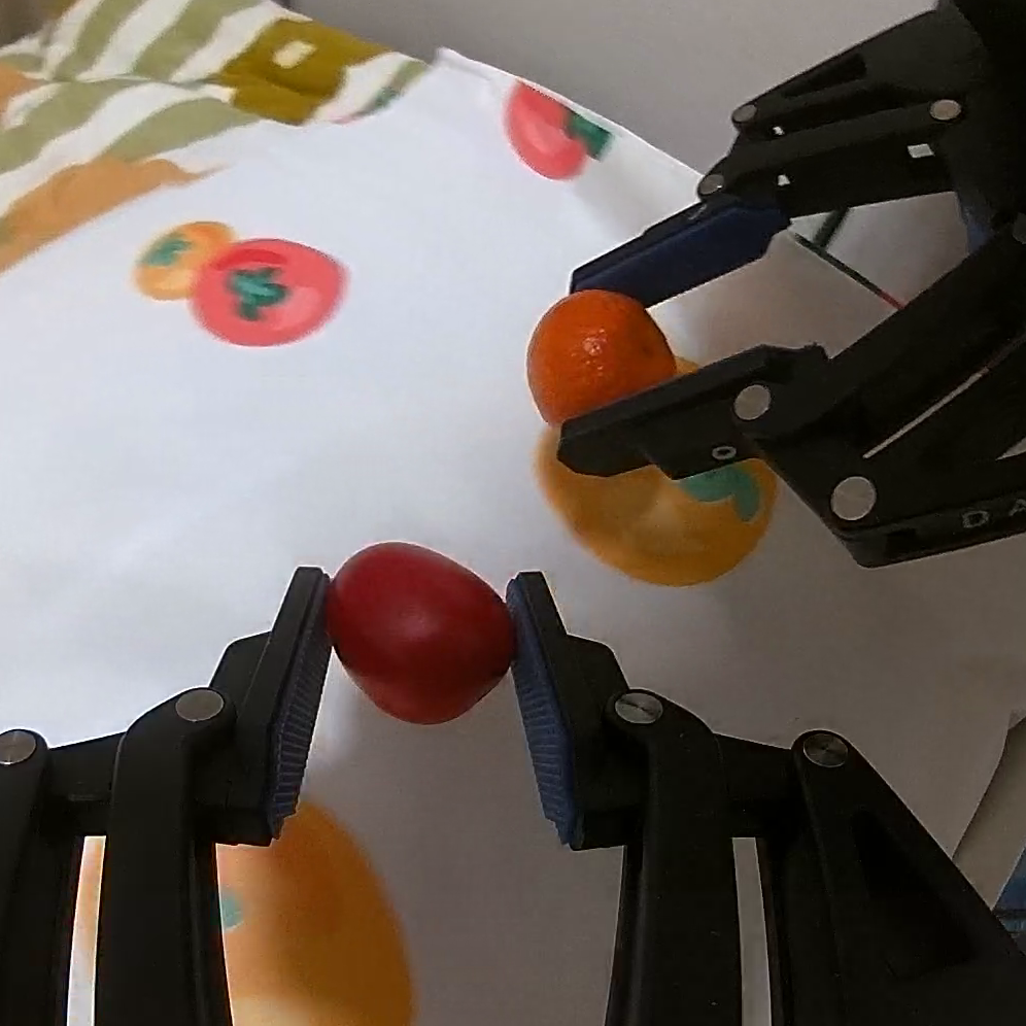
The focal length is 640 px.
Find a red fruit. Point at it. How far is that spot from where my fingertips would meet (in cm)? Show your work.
Where the fingertips would meet: pixel (418, 591), depth ≈ 13.1 cm
Red fruit: pixel (421, 635), depth ≈ 10.1 cm
Forward = object depth - fingertip depth = 10.1 - 13.1 = -3.0 cm
Right of the fingertips ≈ 0.1 cm
Down from the fingertips ≈ 0.0 cm
Straight-line distance = sqrt(forward^2 + right^2 + down^2) = sqrt((-3.0)^2 + 0.1^2 + 0.0^2) = 3.0 cm
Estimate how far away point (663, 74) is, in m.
0.620
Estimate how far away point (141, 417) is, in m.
0.201
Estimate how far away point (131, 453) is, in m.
0.192
